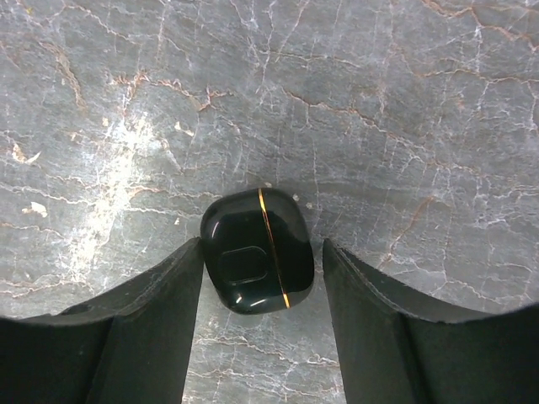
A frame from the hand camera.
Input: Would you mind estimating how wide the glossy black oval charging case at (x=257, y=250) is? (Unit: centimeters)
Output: Approximately 4 centimeters
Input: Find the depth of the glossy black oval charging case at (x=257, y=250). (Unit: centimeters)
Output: Approximately 13 centimeters
